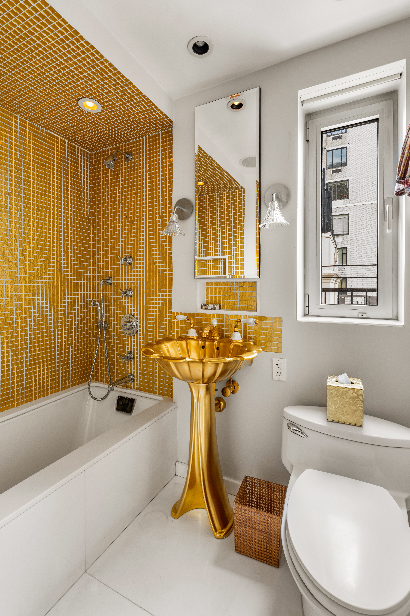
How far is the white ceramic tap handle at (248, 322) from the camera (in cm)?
137.3
